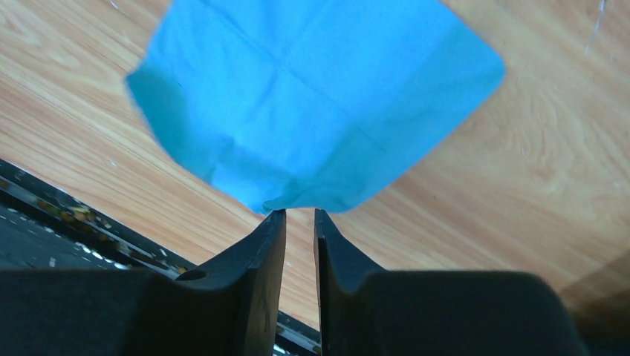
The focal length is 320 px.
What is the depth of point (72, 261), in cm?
21.8
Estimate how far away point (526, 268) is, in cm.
18.7
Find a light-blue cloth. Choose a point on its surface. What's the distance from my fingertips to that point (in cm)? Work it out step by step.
Where the fingertips would meet: pixel (299, 218), depth ≈ 14.9 cm
Light-blue cloth: pixel (300, 94), depth ≈ 15.4 cm
Ahead = object depth - fingertip depth = 15.4 - 14.9 = 0.5 cm
Right of the fingertips ≈ 0.0 cm
Down from the fingertips ≈ -5.9 cm
Distance = √(ahead² + right² + down²) = √(0.5² + 0.0² + (-5.9)²) = 5.9 cm
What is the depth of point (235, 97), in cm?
15.8
